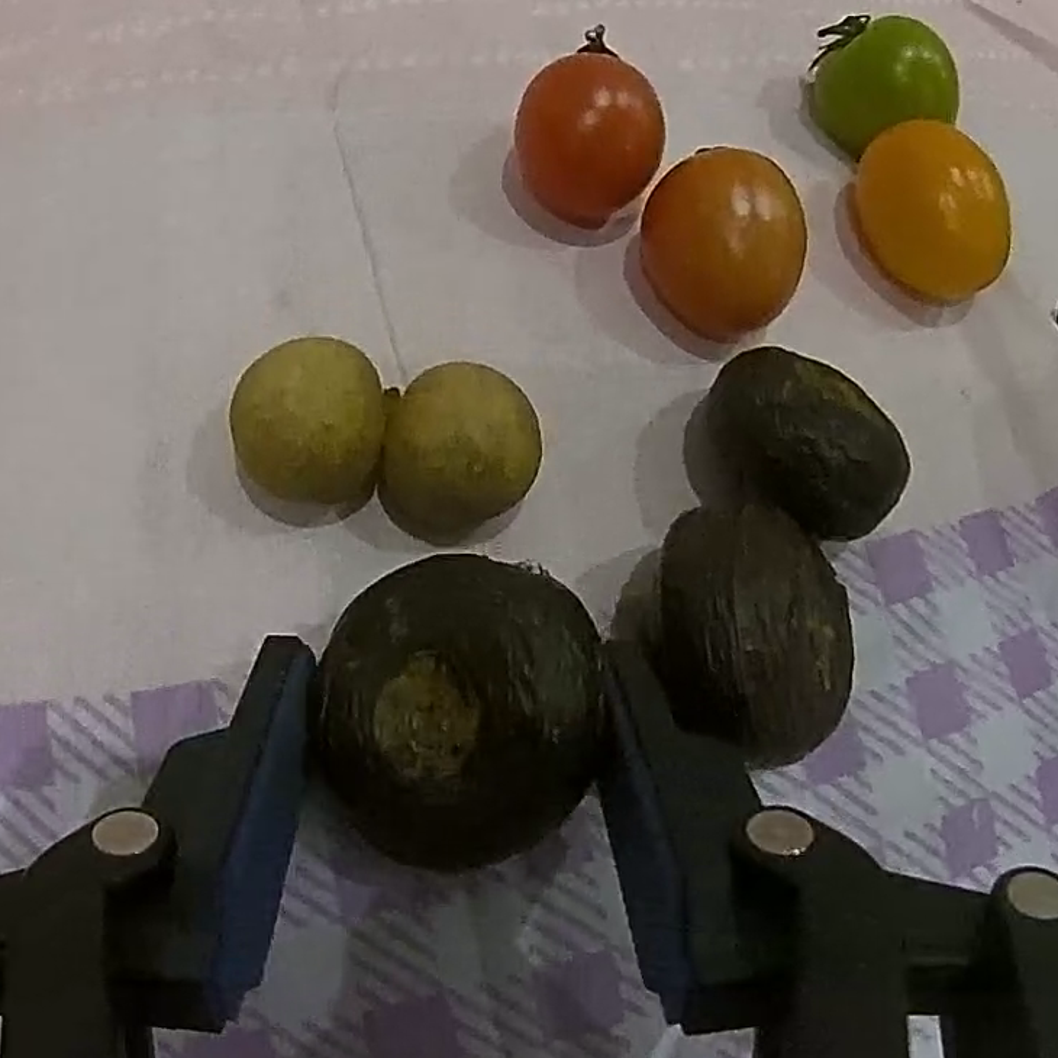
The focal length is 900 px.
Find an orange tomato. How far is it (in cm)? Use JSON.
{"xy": [721, 232], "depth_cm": 14.6}
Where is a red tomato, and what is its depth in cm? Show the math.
Position in the image: (592, 128)
Edge pixels: (535, 77), (639, 192)
Span in pixels = sqrt((639 - 535)**2 + (192 - 77)**2) = 155 px
Real span ~ 2.9 cm
Depth = focal length * real span / span in pixels = 900 * 2.9 / 155 = 16.8 cm
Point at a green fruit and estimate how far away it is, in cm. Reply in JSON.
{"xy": [890, 68], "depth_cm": 17.5}
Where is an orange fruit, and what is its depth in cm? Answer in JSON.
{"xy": [931, 199], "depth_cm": 16.1}
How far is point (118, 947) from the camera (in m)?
0.063
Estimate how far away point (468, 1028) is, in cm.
10.7
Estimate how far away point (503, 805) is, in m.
0.099
